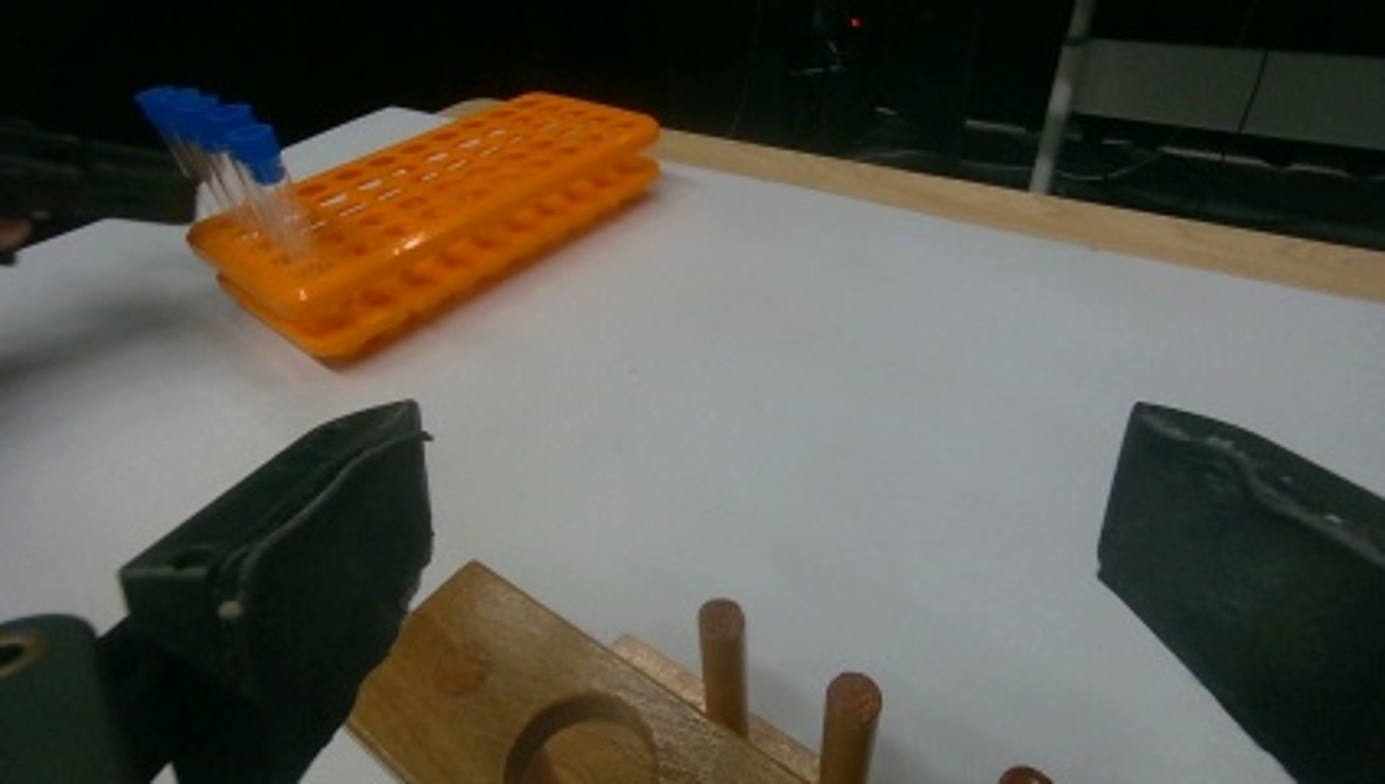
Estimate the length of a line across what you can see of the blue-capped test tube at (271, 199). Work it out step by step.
Physical size ~ 5.6 cm
Opposite edges: (246, 124), (291, 257)
Apparent size = sqrt((291 - 246)**2 + (257 - 124)**2) = 140 px
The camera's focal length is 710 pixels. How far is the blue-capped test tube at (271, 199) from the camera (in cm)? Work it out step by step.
Depth = focal length * physical size / apparent size = 710 * 5.6 / 140 = 28.4 cm
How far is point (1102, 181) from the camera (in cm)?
171.6
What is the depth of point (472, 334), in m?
0.35
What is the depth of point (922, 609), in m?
0.22
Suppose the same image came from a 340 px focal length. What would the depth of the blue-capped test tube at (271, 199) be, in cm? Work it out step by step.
Depth = focal length * physical size / apparent size = 340 * 5.6 / 140 = 13.6 cm
